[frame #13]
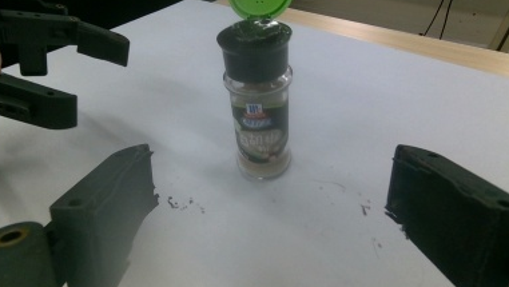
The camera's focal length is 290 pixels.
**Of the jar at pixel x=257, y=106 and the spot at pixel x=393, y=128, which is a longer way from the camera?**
spot at pixel x=393, y=128

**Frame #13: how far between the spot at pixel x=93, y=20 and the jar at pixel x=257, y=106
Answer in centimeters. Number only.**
79.4

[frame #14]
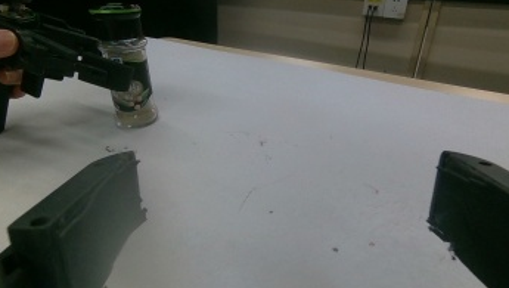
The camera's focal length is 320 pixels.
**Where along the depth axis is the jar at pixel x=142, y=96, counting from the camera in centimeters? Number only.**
29.8

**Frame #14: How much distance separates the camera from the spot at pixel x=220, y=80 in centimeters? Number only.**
42.2

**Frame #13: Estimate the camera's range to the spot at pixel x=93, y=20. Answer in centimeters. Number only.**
75.8

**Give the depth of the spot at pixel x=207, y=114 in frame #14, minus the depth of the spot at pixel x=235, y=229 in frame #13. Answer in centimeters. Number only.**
14.5

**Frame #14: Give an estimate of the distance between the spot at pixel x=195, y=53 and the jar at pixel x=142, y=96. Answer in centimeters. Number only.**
26.2

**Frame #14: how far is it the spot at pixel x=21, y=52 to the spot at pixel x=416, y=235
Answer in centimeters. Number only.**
30.0

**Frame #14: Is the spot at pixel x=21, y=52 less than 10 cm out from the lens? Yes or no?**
no

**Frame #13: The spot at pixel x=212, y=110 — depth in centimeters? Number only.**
28.3

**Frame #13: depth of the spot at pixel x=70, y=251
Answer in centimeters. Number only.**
6.3

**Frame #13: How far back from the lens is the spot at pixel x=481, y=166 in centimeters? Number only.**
21.3

